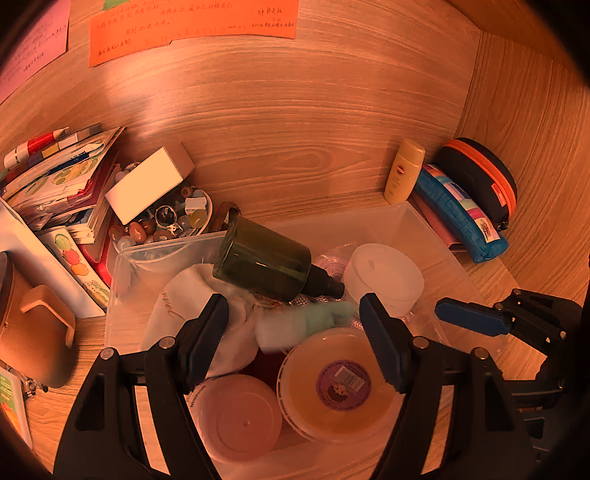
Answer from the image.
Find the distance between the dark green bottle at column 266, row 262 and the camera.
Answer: Close to 127 mm.
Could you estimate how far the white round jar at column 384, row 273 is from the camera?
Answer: Its depth is about 159 mm.
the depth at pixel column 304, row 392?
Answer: 92 mm from the camera.
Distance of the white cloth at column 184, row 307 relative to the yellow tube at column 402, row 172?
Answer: About 302 mm, straight-line.
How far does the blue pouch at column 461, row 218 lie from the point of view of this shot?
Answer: Looks like 231 mm.
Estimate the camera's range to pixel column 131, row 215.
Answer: It's roughly 154 mm from the lens.
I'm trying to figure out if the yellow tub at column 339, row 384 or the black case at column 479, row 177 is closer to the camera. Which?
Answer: The yellow tub is in front.
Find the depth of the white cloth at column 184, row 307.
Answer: The white cloth at column 184, row 307 sits about 114 mm away.
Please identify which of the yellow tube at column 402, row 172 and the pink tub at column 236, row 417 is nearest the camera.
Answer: Should be the pink tub.
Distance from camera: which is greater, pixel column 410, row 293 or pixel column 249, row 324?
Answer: Looks like pixel column 410, row 293.
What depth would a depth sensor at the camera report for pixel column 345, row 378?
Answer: Roughly 98 mm from the viewpoint.
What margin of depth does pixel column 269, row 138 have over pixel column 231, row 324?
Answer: It's 123 mm farther away.
